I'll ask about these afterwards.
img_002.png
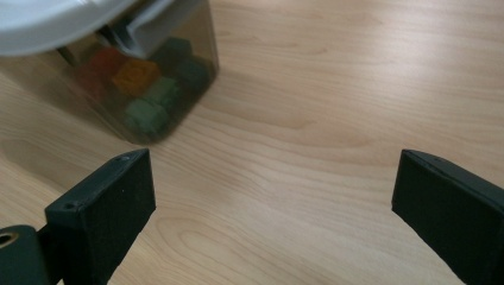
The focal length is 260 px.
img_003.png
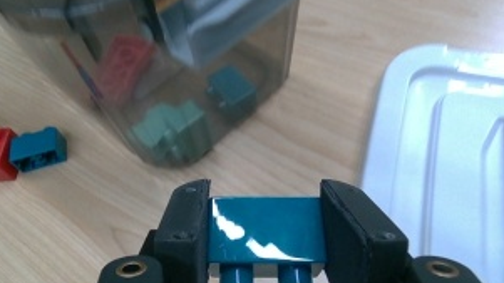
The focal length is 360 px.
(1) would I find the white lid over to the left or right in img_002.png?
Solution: left
